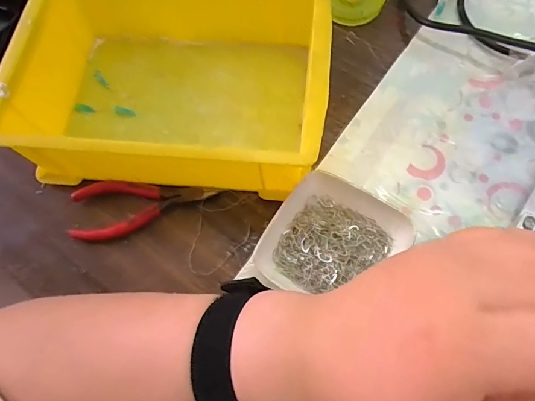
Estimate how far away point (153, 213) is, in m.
0.320
